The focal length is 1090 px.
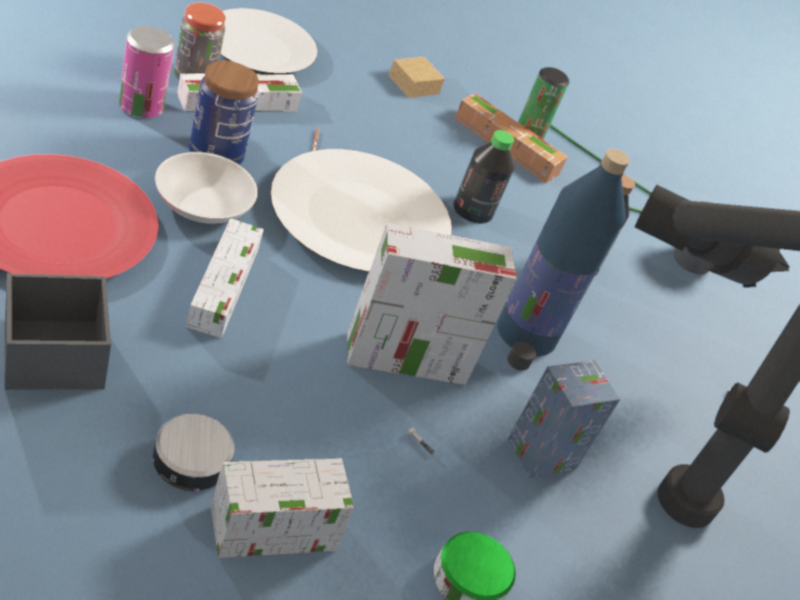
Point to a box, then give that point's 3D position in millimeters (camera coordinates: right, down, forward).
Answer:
(429,304), at (35, 5, 1302)

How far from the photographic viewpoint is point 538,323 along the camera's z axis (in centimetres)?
143.9

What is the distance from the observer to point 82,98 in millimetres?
1607

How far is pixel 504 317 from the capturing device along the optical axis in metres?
1.480

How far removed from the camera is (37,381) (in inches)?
47.41

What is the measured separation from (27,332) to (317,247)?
406 mm

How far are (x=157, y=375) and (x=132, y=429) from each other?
3.39 inches

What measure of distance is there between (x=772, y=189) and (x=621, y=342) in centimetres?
61.6

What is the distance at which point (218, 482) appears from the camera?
3.717 ft

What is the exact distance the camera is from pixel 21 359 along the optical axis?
117.3 centimetres

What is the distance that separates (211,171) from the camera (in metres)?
1.544

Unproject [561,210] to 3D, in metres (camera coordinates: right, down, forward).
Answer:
(0.199, -0.110, 1.342)

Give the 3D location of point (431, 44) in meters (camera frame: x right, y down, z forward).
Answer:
(0.058, -0.471, 2.009)

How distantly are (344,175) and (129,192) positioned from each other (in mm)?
331

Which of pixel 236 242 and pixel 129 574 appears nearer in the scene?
pixel 129 574

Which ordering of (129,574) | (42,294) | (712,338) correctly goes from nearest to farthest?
(129,574) < (42,294) < (712,338)

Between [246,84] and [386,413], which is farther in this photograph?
[246,84]

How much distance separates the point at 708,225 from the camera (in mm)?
1255
